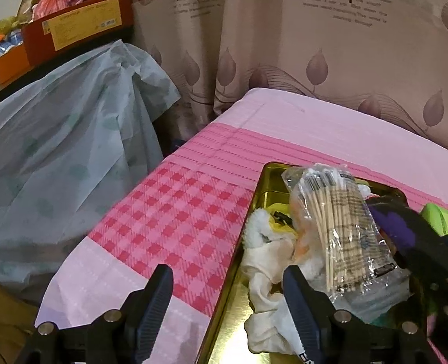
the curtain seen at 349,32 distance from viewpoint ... 39 cm
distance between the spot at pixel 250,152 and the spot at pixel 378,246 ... 25 cm
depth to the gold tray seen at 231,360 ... 16 cm
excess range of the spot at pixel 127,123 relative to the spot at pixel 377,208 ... 50 cm
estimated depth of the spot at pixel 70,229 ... 59 cm
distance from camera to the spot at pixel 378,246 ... 15 cm
